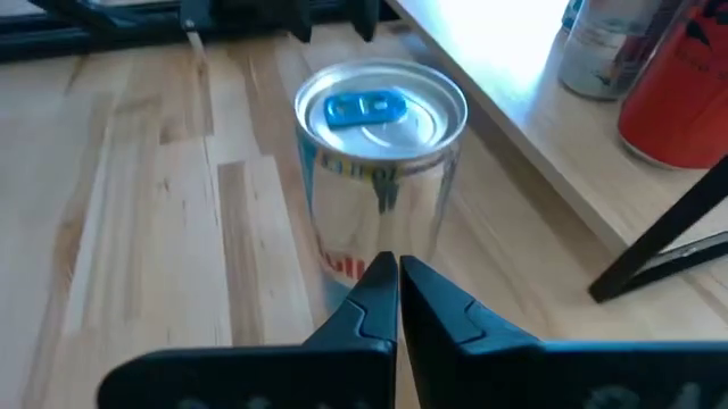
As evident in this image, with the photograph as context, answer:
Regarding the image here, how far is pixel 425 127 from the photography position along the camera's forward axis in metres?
0.13

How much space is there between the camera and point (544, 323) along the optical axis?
0.21 meters

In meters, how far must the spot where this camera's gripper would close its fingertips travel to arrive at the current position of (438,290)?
0.03

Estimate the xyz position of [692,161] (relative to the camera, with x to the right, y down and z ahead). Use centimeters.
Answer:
(18.2, -2.5, 20.7)

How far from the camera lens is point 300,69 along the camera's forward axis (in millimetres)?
380

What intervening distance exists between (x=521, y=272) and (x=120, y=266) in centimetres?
24.8

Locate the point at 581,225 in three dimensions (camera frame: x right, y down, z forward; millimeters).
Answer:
(145, 14, 252)

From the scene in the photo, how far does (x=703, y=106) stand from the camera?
0.19 metres

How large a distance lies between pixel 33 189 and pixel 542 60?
40.6 cm

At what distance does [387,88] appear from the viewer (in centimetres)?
14.3

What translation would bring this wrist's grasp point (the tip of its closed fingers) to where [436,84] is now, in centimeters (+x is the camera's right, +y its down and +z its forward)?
(1.4, -6.4, 2.9)

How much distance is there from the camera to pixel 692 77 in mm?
185

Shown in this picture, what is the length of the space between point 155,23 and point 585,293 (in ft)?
1.56

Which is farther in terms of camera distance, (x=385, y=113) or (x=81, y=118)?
(x=81, y=118)

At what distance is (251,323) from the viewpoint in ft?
0.67

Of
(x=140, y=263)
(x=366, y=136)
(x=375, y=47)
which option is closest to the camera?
(x=366, y=136)

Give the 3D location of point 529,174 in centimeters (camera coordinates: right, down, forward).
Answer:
(12.3, -2.4, 28.4)

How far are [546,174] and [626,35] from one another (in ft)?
0.34

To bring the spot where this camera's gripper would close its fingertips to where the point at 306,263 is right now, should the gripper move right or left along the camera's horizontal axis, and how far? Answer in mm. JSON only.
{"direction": "left", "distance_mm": 50}

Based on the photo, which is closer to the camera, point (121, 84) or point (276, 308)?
point (276, 308)

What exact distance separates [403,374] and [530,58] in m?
0.27

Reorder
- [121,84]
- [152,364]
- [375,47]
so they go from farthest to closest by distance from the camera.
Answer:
1. [375,47]
2. [121,84]
3. [152,364]

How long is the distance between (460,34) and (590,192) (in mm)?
203

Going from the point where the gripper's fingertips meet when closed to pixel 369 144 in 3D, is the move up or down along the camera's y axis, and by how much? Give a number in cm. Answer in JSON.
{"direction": "up", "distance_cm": 3.8}

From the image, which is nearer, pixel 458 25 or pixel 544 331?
pixel 544 331

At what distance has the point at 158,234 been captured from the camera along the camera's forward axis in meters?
0.24

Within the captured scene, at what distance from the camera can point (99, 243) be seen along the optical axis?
0.771ft
